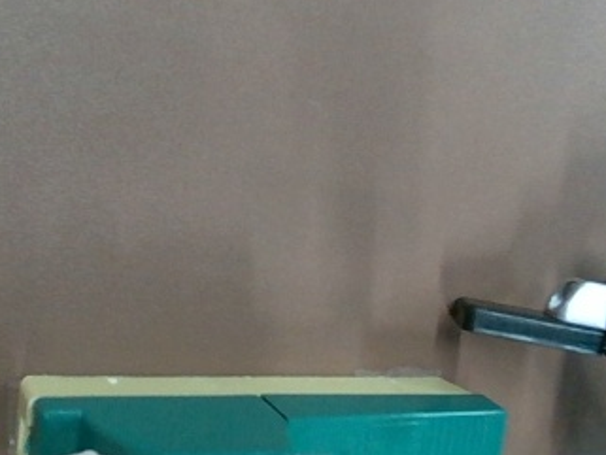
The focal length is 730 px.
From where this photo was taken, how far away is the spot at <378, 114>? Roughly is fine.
approximately 20 cm

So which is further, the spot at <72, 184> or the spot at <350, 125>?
the spot at <350, 125>

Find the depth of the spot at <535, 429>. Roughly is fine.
approximately 24 cm

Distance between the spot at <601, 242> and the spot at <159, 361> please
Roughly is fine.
approximately 15 cm

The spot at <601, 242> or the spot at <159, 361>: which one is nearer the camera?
the spot at <159, 361>

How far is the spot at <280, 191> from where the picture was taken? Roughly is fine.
approximately 19 cm

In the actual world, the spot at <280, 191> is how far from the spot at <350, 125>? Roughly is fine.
approximately 3 cm

